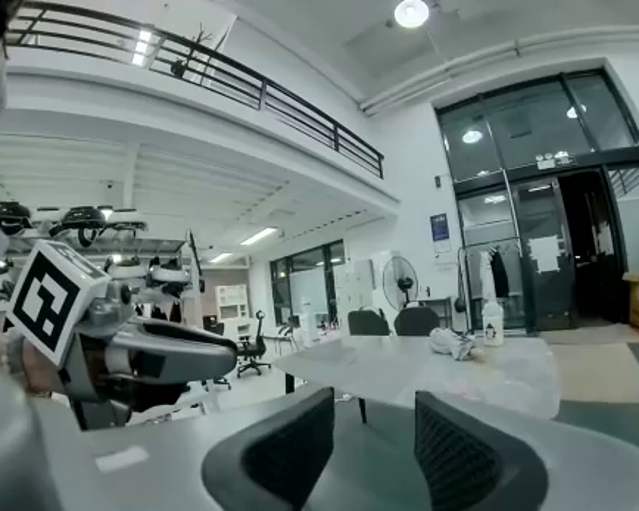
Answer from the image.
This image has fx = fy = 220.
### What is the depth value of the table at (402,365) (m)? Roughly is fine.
Looks like 0.72 metres.

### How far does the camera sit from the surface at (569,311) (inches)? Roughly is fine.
I'd estimate 76 inches.

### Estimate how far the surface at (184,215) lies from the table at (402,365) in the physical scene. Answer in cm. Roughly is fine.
Close to 404 centimetres.

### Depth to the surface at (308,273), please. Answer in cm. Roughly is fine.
Somewhere near 588 centimetres.

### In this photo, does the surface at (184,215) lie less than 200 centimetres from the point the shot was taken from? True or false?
False

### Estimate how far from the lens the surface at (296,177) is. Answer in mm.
It's 2568 millimetres away.

